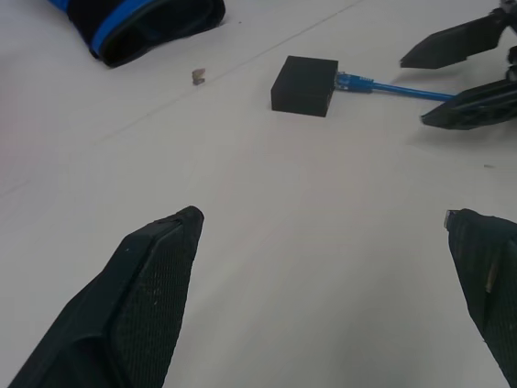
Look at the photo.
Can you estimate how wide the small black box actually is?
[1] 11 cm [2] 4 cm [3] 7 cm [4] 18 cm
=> [2]
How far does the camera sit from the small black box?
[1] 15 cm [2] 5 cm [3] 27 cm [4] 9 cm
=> [3]
